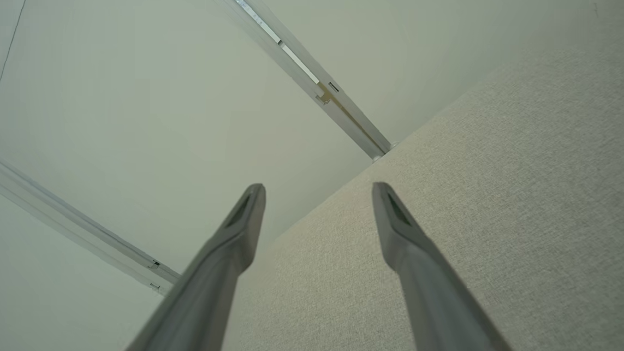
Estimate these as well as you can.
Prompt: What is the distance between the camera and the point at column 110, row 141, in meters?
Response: 0.877 m.

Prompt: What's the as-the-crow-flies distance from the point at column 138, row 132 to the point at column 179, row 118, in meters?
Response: 0.162 m.

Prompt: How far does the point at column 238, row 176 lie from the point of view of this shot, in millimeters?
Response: 902 mm.

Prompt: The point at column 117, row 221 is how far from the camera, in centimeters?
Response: 105.2 cm.

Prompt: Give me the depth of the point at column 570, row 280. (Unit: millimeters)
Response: 180 mm.

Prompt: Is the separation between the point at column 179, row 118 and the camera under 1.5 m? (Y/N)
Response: Y.

